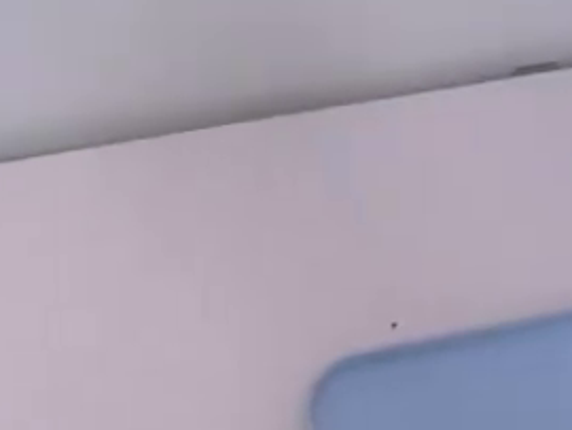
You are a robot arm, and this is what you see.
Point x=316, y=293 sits 0.451 meters from the camera.
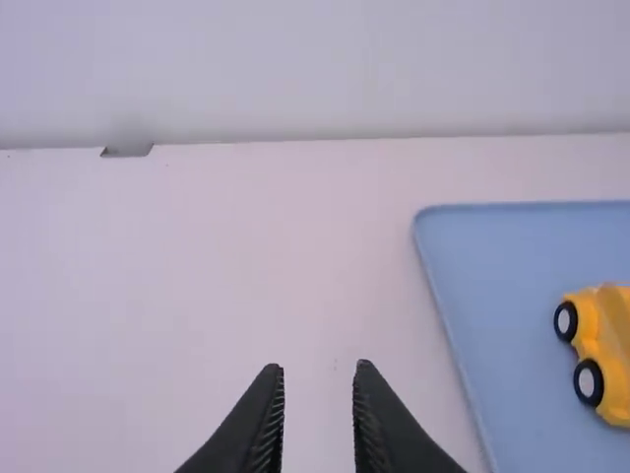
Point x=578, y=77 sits 0.511 meters from the camera.
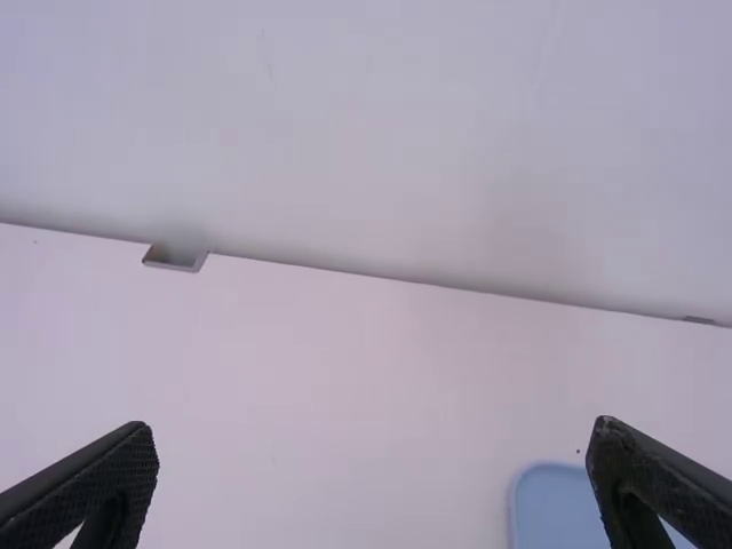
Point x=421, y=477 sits 0.348 meters from the camera.
